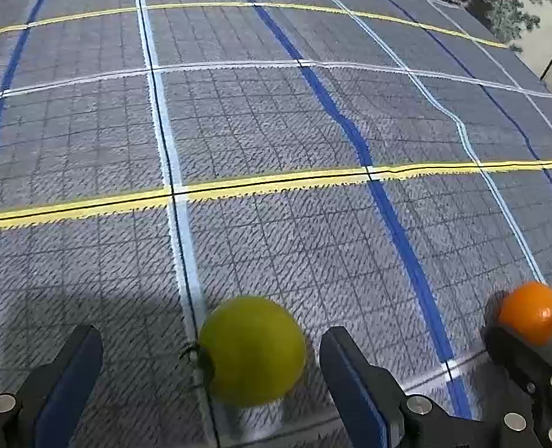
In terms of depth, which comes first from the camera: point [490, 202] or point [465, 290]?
Point [465, 290].

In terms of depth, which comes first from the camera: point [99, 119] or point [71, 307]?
Point [71, 307].

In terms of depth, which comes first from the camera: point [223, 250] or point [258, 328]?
Point [258, 328].

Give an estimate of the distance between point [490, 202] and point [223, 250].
About 17.8cm.

